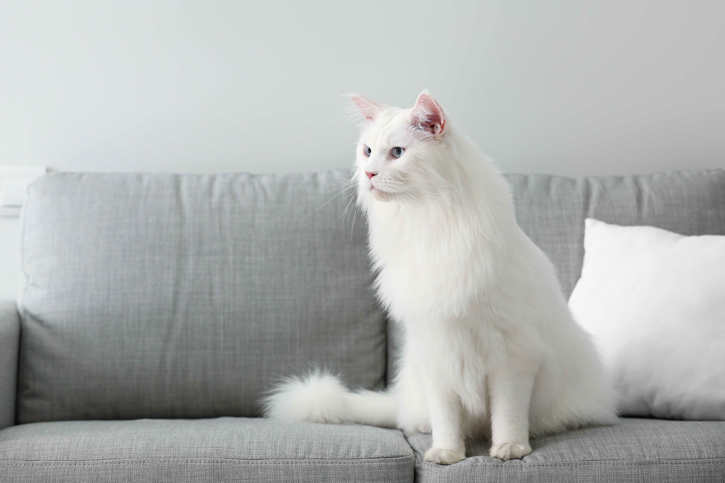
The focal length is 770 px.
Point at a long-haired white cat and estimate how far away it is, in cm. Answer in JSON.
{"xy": [455, 303], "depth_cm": 100.8}
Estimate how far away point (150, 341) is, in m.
1.315
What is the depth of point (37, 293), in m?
1.325
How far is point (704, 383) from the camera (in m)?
1.126
